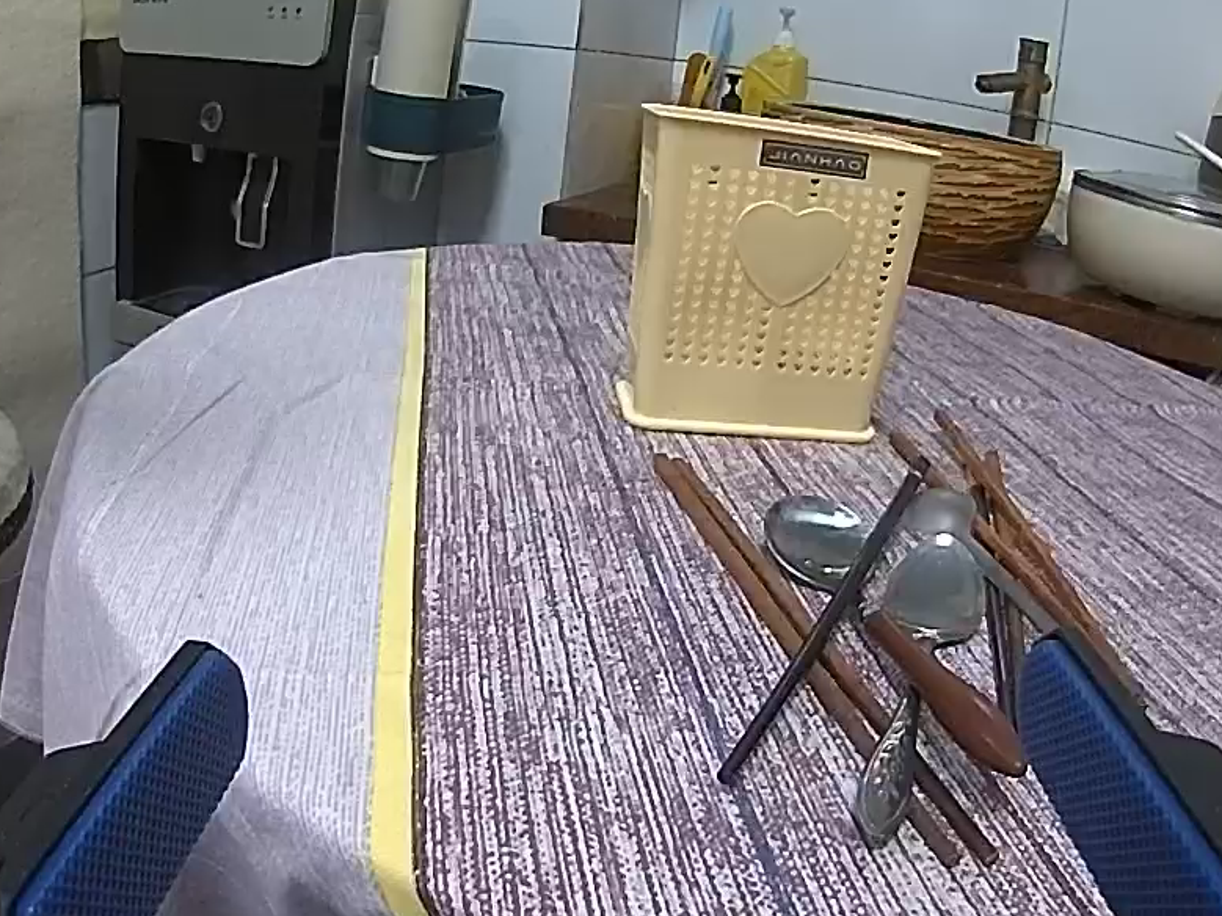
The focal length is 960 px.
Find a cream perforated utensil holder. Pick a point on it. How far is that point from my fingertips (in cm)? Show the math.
Where the fingertips would meet: at (630, 619), depth ≈ 13.1 cm
Cream perforated utensil holder: at (772, 232), depth ≈ 44.7 cm
Forward = object depth − fingertip depth = 44.7 − 13.1 = 31.6 cm
Right of the fingertips ≈ 6.6 cm
Down from the fingertips ≈ -9.9 cm
Total distance = √(forward² + right² + down²) = √(31.6² + 6.6² + (-9.9)²) = 33.8 cm
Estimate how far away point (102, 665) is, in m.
0.262
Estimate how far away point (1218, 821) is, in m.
0.067
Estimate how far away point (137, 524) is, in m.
0.319
